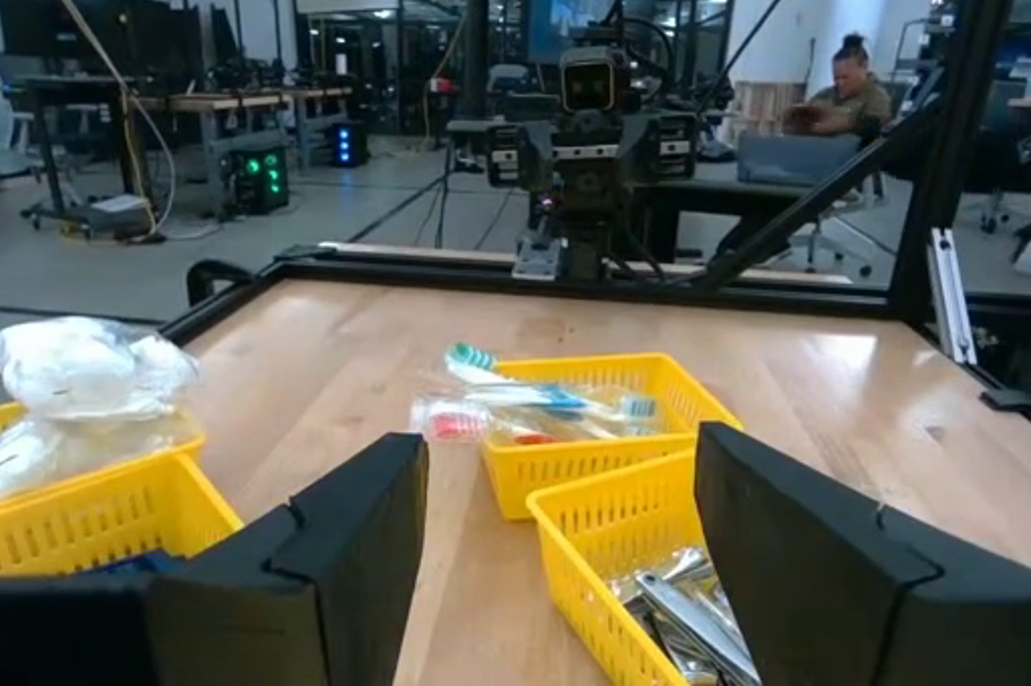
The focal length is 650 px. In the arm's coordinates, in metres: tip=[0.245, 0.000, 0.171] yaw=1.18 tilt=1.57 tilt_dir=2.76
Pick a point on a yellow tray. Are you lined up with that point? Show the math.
Yellow tray: pixel (526, 467)
Spot straight below the gripper: below the image
Gap right in the image ≈ 0.007 m
Gap up in the image ≈ 0.212 m
Image right, in the arm's axes = (cos(yaw), sin(yaw)) = (cos(1.18), sin(1.18)) = (0.381, 0.925)
Image up, in the arm's axes = (-sin(yaw), cos(yaw)) = (-0.925, 0.381)
Move = gap right · image right + gap up · image up = 0.007 · (0.381, 0.925) + 0.212 · (-0.925, 0.381) = (-0.193, 0.087) m
Goal = tip + move = (0.245, 0.000) + (-0.193, 0.087) = (0.052, 0.087) m
Length of the move = √((-0.193)² + 0.087²) = 0.212 m
Lined up (within 0.02 m)? 0.212 ≥ 0.02, so no
